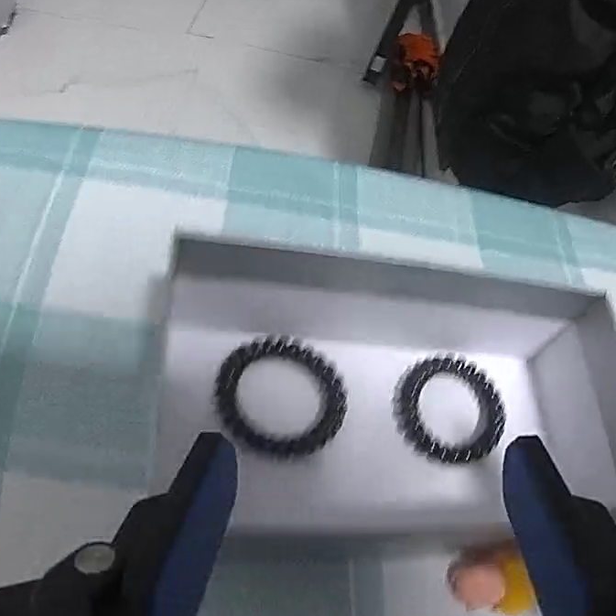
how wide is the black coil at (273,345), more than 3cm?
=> yes
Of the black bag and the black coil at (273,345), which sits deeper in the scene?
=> the black bag
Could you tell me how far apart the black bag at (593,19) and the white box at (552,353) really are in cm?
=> approx. 28.4cm
